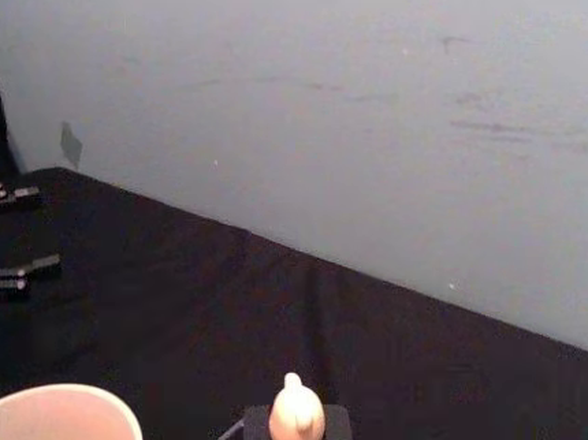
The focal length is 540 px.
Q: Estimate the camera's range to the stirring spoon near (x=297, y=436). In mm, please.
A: 139 millimetres
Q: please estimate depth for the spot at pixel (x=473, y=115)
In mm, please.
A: 399 millimetres
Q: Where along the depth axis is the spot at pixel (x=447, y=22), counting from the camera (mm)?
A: 383 millimetres
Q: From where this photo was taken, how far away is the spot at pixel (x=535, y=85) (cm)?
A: 36.4 centimetres
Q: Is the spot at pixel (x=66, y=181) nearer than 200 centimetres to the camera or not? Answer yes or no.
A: yes
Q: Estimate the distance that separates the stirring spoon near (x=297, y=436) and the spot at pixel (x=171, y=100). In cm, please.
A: 53.4 centimetres
